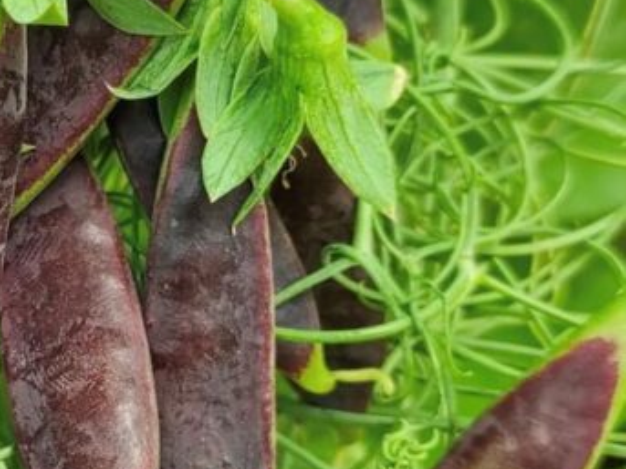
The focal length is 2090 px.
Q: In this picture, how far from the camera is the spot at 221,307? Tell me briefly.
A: The estimated depth of the spot at 221,307 from the camera is 217 mm.
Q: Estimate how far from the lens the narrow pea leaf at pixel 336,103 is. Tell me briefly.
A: Along the camera's viewing axis, the narrow pea leaf at pixel 336,103 is 209 mm out.
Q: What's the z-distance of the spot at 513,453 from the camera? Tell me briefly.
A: The spot at 513,453 has a depth from the camera of 221 mm.
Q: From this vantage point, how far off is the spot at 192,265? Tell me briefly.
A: From the viewpoint of this photo, the spot at 192,265 is 218 mm away.
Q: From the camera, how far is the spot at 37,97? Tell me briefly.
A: From the lens, the spot at 37,97 is about 217 mm away.
